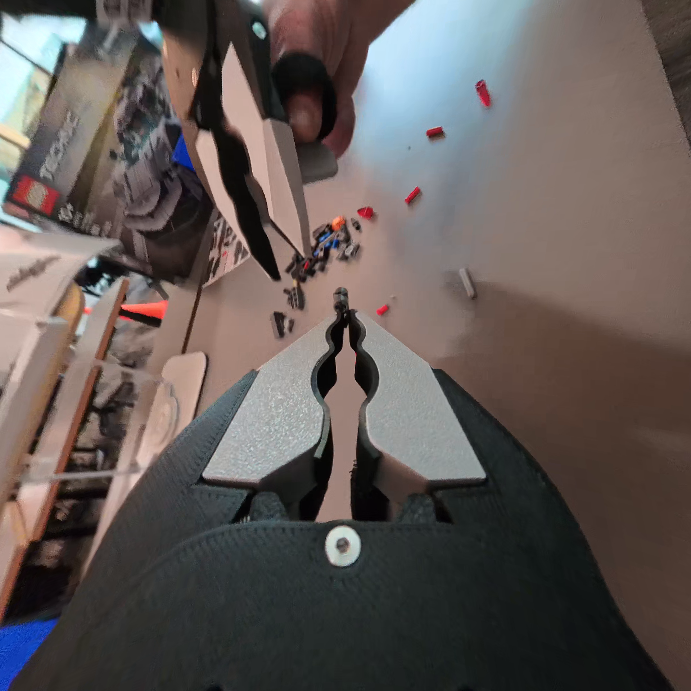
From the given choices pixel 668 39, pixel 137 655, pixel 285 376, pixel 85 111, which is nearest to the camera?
pixel 137 655

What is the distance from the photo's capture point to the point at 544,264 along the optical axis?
176mm

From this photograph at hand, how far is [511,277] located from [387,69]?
13.02 inches

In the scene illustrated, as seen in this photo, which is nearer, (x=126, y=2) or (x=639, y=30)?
(x=126, y=2)

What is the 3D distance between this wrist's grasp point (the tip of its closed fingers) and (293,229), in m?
0.05

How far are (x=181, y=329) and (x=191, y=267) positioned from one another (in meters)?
0.15

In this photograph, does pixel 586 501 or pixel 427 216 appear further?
pixel 427 216

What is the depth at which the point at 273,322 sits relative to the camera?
32.9 centimetres

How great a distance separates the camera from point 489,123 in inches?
9.10

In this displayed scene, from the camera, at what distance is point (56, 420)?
158.9 cm

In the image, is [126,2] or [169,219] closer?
[126,2]

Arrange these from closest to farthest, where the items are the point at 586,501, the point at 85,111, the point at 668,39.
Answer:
the point at 586,501 → the point at 85,111 → the point at 668,39

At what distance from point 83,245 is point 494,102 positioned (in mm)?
522

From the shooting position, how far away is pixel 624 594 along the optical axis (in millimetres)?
121

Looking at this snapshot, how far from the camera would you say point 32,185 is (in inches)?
17.03

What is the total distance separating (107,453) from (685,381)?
4318 mm

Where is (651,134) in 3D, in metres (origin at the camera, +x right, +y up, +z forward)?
(0.169, 0.116, 0.160)

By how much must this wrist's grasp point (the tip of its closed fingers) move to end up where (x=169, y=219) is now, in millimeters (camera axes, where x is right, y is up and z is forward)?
(-344, 231, 416)

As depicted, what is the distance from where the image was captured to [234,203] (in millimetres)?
176

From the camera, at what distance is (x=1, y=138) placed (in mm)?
4652

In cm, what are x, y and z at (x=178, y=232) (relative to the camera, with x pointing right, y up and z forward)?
(-33.5, 22.7, 58.1)

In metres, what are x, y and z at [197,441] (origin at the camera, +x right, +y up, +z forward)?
(-0.036, -0.024, 0.072)

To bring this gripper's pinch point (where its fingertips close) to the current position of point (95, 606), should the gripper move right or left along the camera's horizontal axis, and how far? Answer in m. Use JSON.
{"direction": "left", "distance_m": 0.040}

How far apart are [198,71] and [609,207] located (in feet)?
0.78

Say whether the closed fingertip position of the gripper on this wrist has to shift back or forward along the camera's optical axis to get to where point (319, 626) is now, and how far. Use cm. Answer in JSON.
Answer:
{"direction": "back", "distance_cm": 11.1}

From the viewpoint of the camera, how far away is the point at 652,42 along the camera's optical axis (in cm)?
17.2

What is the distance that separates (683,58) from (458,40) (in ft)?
3.87
